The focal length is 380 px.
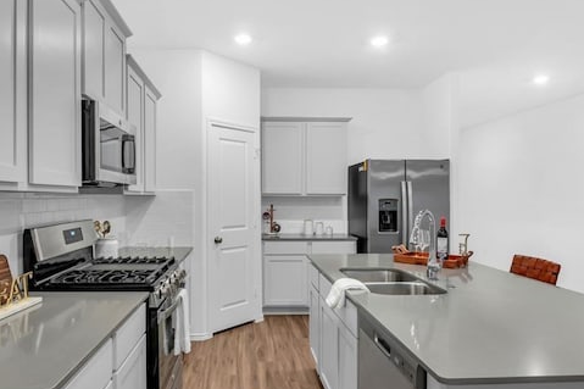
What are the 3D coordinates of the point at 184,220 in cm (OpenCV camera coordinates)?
(-102, 24, 347)

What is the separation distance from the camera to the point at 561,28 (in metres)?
3.34

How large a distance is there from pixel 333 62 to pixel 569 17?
191 centimetres

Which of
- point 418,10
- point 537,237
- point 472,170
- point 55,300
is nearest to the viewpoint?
point 55,300

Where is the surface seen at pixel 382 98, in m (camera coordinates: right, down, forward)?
(1.15, -1.25, 5.07)

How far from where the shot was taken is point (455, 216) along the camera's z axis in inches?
171

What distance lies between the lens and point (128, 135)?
7.35 ft

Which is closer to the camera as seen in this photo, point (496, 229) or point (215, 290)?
point (215, 290)

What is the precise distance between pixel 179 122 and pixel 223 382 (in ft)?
7.50

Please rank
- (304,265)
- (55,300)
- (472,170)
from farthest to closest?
1. (472,170)
2. (304,265)
3. (55,300)

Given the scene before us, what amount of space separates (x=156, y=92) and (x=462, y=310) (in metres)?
2.71

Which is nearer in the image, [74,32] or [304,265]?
[74,32]

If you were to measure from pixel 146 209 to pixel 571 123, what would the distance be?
552 cm

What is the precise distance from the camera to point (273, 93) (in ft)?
16.0

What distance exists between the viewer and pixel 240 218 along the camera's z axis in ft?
12.7

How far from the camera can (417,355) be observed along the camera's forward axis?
45.8 inches

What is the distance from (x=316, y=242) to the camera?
4.32 meters

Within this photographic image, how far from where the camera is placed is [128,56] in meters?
2.36

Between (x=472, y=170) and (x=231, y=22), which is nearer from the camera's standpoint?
(x=231, y=22)

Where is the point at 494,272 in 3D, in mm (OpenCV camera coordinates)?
(1254, 490, 2511)

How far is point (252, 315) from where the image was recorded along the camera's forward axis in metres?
4.01

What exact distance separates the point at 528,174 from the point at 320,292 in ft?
16.4

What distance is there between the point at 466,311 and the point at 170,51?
10.7 ft
